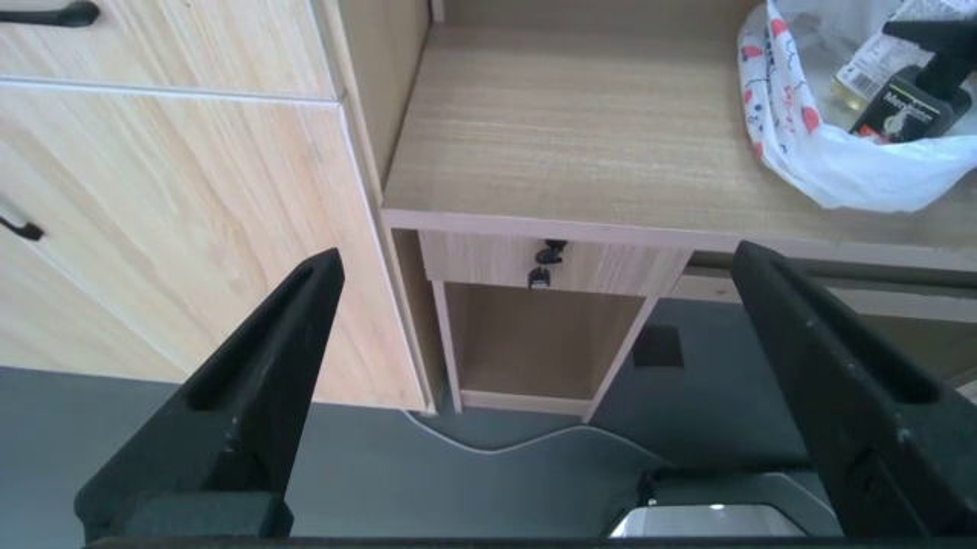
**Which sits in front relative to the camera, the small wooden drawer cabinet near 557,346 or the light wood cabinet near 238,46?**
In the depth comparison of the small wooden drawer cabinet near 557,346 and the light wood cabinet near 238,46, the closer one is the light wood cabinet.

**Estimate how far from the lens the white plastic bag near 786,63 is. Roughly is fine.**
The distance between the lens and the white plastic bag near 786,63 is 487mm.

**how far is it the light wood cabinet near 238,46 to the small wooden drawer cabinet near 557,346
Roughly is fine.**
The light wood cabinet near 238,46 and the small wooden drawer cabinet near 557,346 sit about 789mm from each other.

